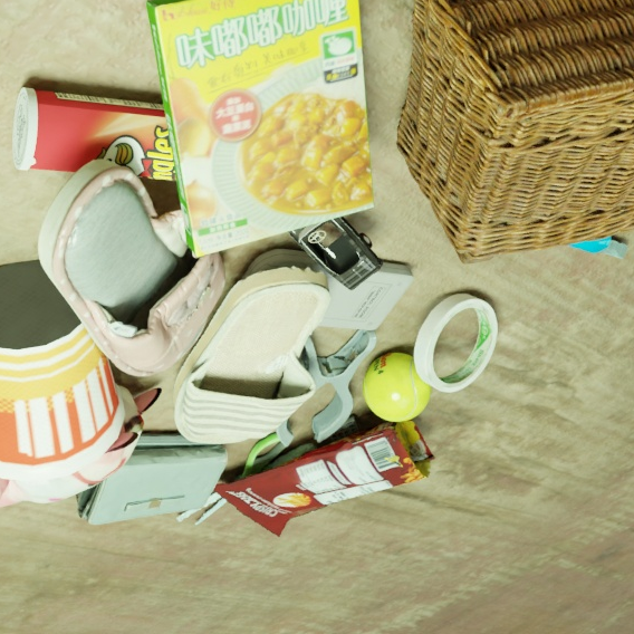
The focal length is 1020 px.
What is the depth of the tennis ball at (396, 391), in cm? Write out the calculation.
Opposite edges: (396, 351), (396, 422)
Actual span across the view ≈ 6.8 cm
Span in the image = 422 - 351 = 71 px
Depth = focal length × actual span / span in the image = 1020 × 6.8 / 71 = 97.7 cm
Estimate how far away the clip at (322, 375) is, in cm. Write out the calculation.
Opposite edges: (359, 329), (319, 443)
Actual span across the view ≈ 11.5 cm
Span in the image = √((359 - 319)² + (443 - 329)²) = 121 px
Depth = focal length × actual span / span in the image = 1020 × 11.5 / 121 = 96.9 cm
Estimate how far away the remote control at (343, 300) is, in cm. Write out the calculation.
Opposite edges: (244, 276), (403, 295)
Actual span across the view ≈ 13.6 cm
Span in the image = √((403 - 244)² + (295 - 276)²) = 160 px
Depth = focal length × actual span / span in the image = 1020 × 13.6 / 160 = 86.7 cm
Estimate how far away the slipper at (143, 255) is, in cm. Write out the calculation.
Opposite edges: (58, 192), (196, 340)
Actual span across the view ≈ 14.2 cm
Span in the image = √((196 - 58)² + (340 - 192)²) = 202 px
Depth = focal length × actual span / span in the image = 1020 × 14.2 / 202 = 71.7 cm
